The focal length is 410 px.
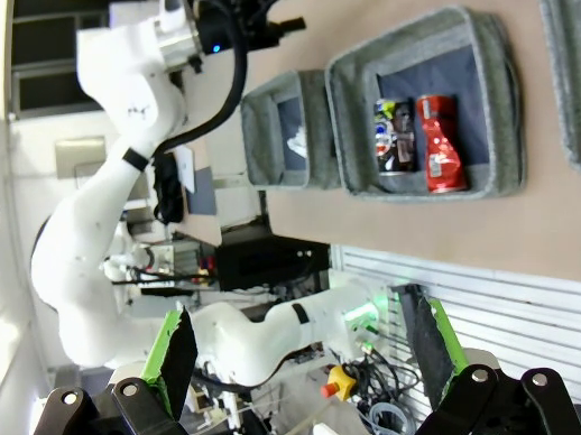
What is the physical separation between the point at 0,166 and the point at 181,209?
3.790 m

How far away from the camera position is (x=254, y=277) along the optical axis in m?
2.076

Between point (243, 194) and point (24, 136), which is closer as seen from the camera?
point (243, 194)

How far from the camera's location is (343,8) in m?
0.676

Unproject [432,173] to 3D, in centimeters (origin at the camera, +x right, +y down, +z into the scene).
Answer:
(18.3, -5.6, 50.6)

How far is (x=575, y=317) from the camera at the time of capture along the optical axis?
511 mm

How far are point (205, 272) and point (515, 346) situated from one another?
1.656 m

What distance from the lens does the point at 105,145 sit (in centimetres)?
571.0

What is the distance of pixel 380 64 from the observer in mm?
607

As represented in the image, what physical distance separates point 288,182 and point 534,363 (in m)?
0.633

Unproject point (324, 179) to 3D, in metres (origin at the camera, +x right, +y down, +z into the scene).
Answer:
(0.062, -0.067, 0.735)

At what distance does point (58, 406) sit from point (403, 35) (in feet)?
1.801

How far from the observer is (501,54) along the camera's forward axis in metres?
0.398

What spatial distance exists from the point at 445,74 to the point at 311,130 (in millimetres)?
268

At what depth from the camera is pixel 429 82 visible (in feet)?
1.767

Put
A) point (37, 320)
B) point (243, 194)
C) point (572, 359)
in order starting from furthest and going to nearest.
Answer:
point (37, 320) > point (243, 194) > point (572, 359)

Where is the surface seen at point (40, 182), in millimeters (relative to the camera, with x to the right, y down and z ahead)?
(-3640, -504, 5233)

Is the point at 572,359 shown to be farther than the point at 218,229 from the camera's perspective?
No

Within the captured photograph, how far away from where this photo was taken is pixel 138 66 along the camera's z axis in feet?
1.661

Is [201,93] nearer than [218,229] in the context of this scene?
No

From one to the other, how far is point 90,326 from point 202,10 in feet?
1.665

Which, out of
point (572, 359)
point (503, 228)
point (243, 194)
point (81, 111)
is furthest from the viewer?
point (81, 111)

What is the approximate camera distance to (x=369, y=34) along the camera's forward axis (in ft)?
2.071
